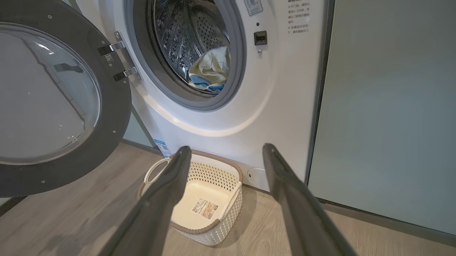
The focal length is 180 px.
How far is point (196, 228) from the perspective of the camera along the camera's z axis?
20.42 inches

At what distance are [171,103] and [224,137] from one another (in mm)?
198

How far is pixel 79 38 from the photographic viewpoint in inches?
15.15

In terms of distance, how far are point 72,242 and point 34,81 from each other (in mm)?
559

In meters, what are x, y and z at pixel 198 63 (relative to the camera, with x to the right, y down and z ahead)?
(-0.087, -0.201, 0.537)

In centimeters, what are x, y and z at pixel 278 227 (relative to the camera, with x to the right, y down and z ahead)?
(14.7, 28.5, 48.8)

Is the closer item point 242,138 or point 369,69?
point 369,69

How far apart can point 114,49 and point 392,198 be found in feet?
2.439

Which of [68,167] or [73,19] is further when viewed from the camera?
[68,167]

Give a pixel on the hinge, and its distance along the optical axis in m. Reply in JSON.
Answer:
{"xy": [117, 46], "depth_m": 0.451}

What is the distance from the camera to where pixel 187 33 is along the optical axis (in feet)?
2.144

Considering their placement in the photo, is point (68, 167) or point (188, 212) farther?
point (188, 212)

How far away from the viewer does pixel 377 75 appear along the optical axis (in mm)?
229

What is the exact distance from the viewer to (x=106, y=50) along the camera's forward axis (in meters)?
0.439

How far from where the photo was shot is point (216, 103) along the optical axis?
17.33 inches

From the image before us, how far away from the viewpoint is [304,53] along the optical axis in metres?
0.257

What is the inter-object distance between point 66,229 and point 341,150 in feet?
3.095

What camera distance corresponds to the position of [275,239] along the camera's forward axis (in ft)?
1.520
